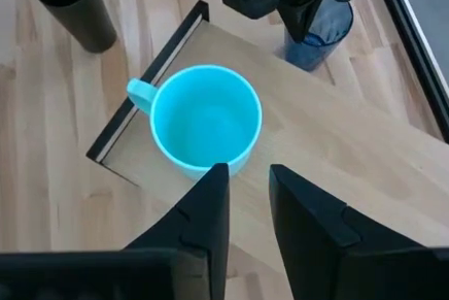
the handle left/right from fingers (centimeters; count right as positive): -8.1
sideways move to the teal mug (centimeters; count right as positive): -3.3
